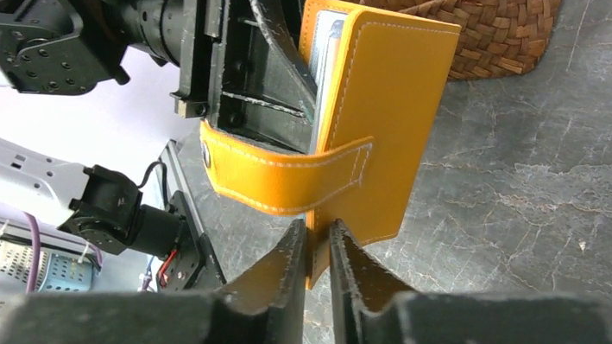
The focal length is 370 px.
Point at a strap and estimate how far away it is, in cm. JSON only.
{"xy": [306, 178], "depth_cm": 11.5}
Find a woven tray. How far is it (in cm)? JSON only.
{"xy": [502, 7], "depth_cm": 21.2}
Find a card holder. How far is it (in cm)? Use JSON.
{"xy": [347, 182], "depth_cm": 13.5}
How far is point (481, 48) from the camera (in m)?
0.241
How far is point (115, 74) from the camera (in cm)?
26.2
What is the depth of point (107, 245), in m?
0.455
